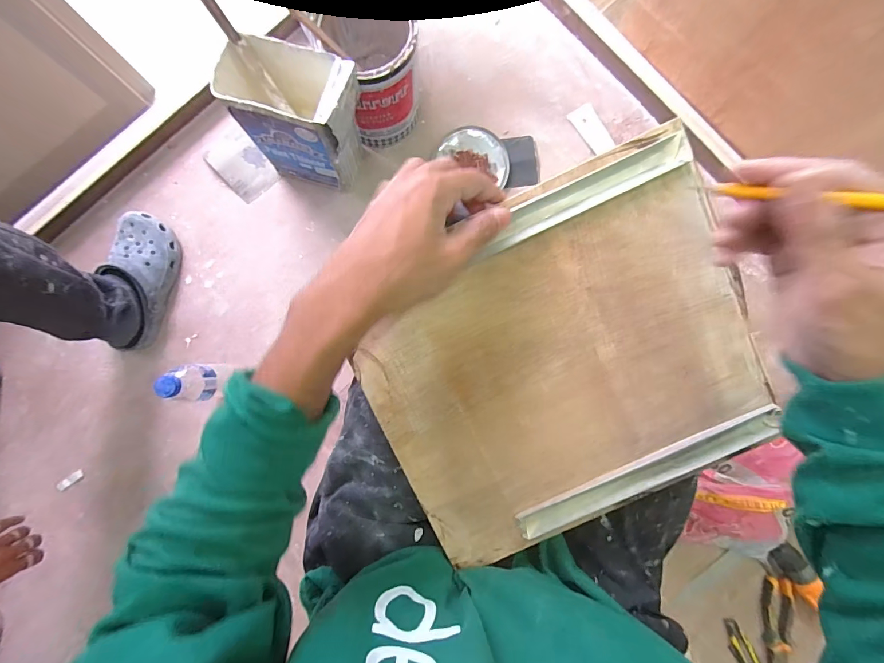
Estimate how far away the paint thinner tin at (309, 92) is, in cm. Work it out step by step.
Edges: (285, 40), (285, 174)
Physical size ≈ 22.0 cm
Size in pixels = 174 - 40 = 134 px
Focal length ≈ 400 px
Depth = focal length · physical size / size in pixels = 400 · 22.0 / 134 = 65.7 cm
